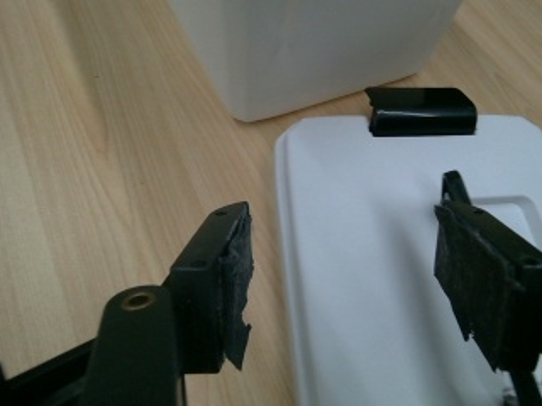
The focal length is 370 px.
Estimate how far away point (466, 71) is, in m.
0.298
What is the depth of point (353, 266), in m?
0.180
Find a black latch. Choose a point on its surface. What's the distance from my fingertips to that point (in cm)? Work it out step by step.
Where the fingertips would meet: pixel (341, 224), depth ≈ 11.2 cm
Black latch: pixel (419, 110), depth ≈ 21.5 cm
Ahead = object depth - fingertip depth = 21.5 - 11.2 = 10.3 cm
Right of the fingertips ≈ 5.3 cm
Down from the fingertips ≈ -6.0 cm
Total distance = √(ahead² + right² + down²) = √(10.3² + 5.3² + (-6.0)²) = 13.0 cm
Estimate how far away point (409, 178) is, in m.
0.208
